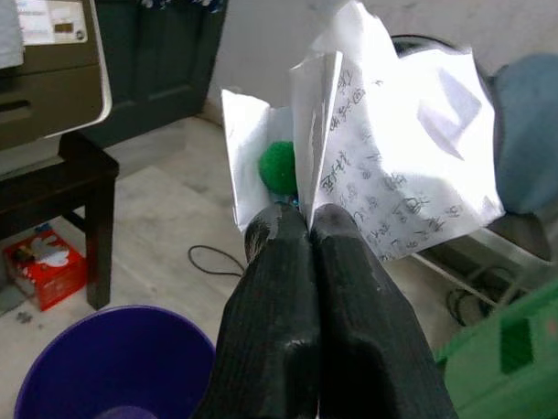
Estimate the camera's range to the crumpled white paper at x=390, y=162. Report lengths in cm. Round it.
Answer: approximately 11 centimetres
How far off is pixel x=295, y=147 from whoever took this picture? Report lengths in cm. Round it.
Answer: approximately 11 centimetres
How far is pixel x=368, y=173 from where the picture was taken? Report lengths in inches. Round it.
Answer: approximately 5 inches
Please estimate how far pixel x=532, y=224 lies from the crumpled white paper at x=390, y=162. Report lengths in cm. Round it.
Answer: approximately 121 centimetres
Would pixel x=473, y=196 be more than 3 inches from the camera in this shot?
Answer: yes
